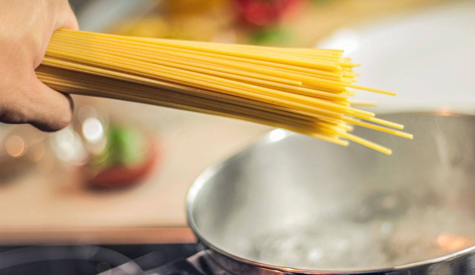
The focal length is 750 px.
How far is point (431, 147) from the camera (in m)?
0.470
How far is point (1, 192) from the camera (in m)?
0.696
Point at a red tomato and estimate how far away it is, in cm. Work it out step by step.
Location: (124, 173)
Edge pixels: (90, 186), (157, 159)
Size in pixels = √((157 − 90)² + (186 − 159)²) = 72 px
Physical size ≈ 6.4 cm
Depth = focal length × physical size ÷ size in pixels = 750 × 6.4 ÷ 72 = 66.7 cm
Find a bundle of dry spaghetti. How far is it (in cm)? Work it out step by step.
Location: (218, 81)
Edge pixels: (47, 55), (409, 135)
Size in pixels = √((409 − 47)² + (135 − 55)²) = 371 px
Physical size ≈ 18.5 cm
Depth = focal length × physical size ÷ size in pixels = 750 × 18.5 ÷ 371 = 37.4 cm
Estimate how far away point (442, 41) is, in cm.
84.0
